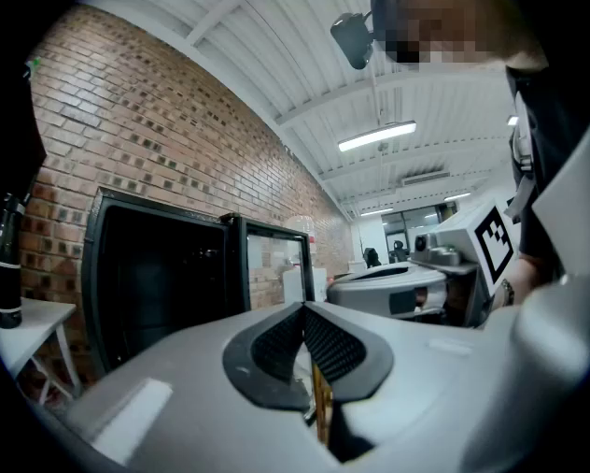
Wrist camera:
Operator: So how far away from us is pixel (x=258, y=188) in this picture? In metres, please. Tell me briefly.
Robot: Pixel (x=258, y=188) sits 1.146 m from the camera.
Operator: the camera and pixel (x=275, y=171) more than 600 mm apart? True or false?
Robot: true
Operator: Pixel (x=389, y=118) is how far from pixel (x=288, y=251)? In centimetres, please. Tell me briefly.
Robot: The Euclidean distance from pixel (x=288, y=251) to pixel (x=389, y=118) measures 253.9 cm.
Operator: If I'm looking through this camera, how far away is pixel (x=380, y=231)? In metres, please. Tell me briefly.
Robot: The depth of pixel (x=380, y=231) is 3.778 m.
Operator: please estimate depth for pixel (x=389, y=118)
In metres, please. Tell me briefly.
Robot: Relative to the camera, pixel (x=389, y=118) sits at a depth of 1.510 m.
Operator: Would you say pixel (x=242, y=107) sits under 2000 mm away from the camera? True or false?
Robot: true
